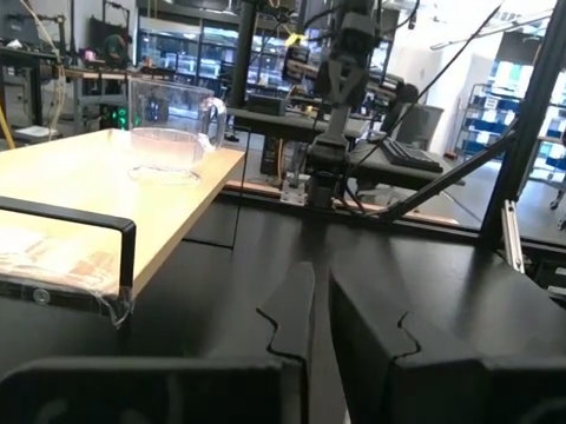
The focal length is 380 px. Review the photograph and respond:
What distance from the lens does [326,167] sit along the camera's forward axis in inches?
30.46

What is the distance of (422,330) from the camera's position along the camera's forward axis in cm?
6.6

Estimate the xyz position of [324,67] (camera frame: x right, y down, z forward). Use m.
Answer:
(0.061, -0.212, 0.560)

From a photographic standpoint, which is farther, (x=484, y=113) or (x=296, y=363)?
(x=484, y=113)

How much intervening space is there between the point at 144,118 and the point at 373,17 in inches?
15.75

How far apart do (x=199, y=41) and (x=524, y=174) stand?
4.56 m

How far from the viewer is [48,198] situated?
0.28m

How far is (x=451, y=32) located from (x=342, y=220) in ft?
14.26

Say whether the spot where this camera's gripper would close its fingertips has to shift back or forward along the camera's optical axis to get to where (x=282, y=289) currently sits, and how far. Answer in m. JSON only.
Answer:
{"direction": "back", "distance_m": 0.023}

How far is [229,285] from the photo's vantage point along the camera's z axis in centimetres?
48.2

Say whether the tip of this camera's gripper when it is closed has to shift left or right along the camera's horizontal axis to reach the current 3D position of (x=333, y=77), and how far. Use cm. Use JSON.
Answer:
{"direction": "right", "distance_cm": 6.2}

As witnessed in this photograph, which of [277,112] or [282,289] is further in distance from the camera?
[277,112]

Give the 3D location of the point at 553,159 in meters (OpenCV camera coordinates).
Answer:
(3.244, -0.629, 4.503)

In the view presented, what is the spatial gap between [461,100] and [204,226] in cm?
464.2

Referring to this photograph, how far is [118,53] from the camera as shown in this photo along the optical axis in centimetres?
447.6

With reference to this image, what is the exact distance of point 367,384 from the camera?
0.234 feet

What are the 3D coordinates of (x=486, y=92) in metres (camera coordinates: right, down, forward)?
(2.355, -1.386, 4.376)

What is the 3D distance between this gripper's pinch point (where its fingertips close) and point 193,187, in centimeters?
26.6

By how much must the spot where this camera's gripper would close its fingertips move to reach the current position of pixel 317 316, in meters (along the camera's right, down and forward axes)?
(0.029, 0.102, 0.334)

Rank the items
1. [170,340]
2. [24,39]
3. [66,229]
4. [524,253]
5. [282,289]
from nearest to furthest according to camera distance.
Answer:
1. [282,289]
2. [66,229]
3. [170,340]
4. [524,253]
5. [24,39]

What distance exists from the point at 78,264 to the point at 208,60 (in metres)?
4.92

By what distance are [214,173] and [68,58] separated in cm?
475.0

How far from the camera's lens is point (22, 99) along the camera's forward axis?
13.676 feet

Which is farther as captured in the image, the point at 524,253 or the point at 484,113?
the point at 484,113

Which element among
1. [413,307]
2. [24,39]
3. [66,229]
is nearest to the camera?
[66,229]

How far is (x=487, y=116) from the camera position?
4.45 metres

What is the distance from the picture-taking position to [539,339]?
18.34 inches
